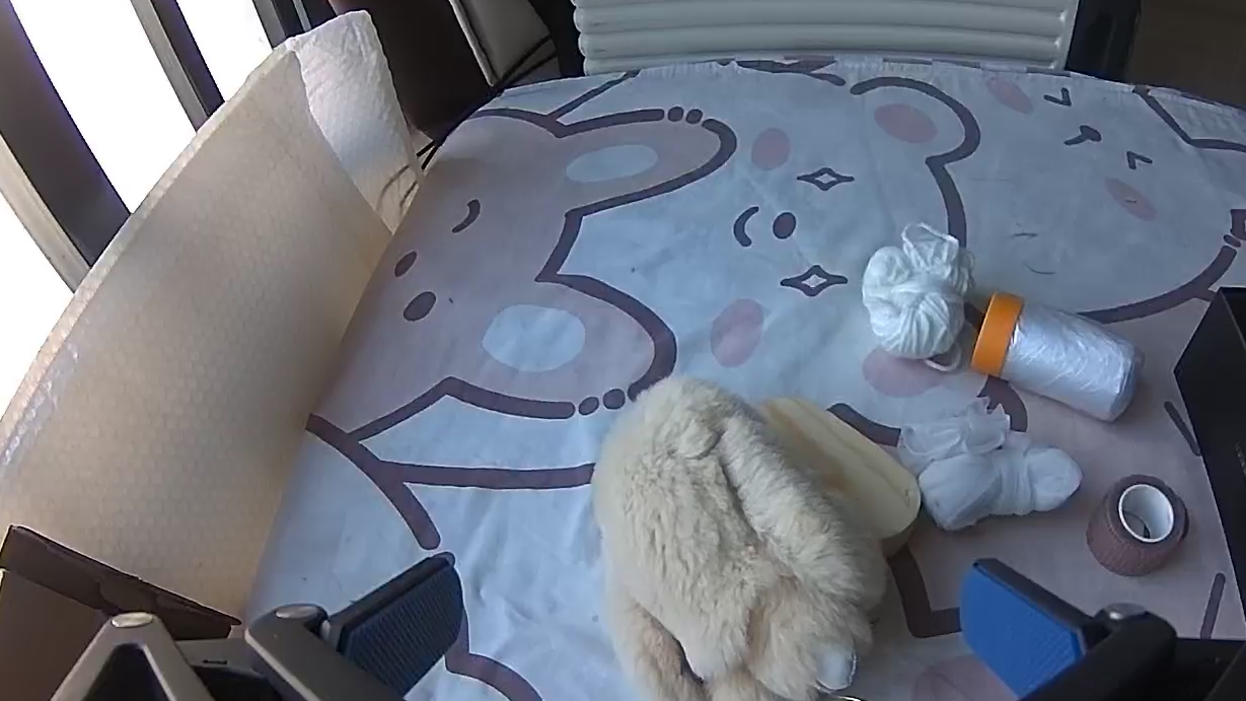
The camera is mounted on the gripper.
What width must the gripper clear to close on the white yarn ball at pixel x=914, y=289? 2.1 inches
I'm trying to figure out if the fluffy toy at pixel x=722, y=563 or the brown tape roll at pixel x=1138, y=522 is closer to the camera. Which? the fluffy toy
